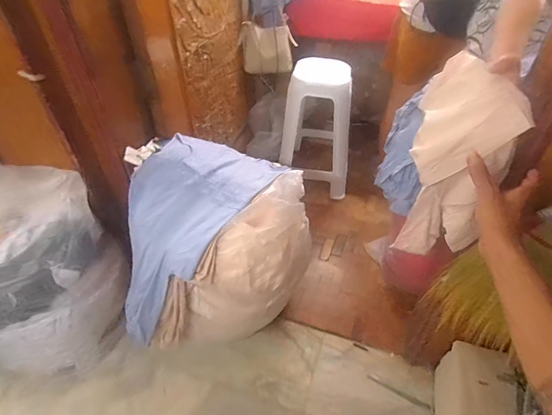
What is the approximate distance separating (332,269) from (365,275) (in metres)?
0.171

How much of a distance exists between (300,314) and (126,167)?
0.796 m

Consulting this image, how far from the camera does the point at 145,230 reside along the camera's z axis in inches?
40.26

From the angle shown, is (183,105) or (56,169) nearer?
(56,169)

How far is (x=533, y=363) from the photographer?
13.81 inches

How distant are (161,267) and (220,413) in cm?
49.2

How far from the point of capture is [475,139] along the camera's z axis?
1.750 ft

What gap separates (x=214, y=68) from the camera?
4.656 feet

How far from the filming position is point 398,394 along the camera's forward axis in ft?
3.508

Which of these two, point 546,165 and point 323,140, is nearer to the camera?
point 546,165

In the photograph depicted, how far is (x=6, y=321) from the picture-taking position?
3.175ft

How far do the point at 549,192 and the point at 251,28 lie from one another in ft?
4.714

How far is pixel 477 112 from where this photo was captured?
1.701 feet

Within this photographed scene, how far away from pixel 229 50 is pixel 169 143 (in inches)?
25.64

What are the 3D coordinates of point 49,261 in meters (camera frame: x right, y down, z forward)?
(-0.578, 0.139, 0.936)

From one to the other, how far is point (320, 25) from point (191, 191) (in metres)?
1.364

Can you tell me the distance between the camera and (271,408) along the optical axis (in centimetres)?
106.2

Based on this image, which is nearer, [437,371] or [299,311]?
[437,371]

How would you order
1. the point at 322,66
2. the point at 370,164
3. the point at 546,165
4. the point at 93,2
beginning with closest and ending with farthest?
the point at 546,165 → the point at 93,2 → the point at 322,66 → the point at 370,164

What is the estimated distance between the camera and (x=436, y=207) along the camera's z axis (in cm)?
64.4

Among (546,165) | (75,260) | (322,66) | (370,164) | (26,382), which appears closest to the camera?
(546,165)

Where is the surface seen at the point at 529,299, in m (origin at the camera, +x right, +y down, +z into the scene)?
(0.304, 0.110, 0.373)

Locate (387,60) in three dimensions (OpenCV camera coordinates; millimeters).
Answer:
(524, -686, 1526)
